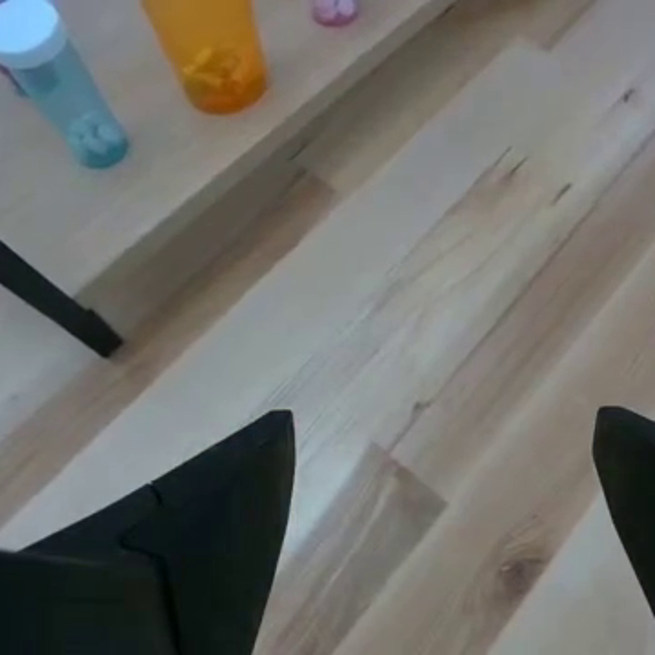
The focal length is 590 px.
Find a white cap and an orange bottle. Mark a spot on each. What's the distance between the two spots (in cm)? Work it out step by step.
White cap: at (19, 30), depth: about 19.8 cm
Orange bottle: at (197, 37), depth: about 22.7 cm
Difference across the image: about 5.2 cm
Depth difference = 22.7 - 19.8 = 2.9 cm
Distance = sqrt(difference across the image^2 + depth difference^2) = sqrt(5.2^2 + 2.9^2) = 6.0 cm
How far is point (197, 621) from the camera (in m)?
0.07
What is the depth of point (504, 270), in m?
0.28
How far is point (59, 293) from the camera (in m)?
0.22
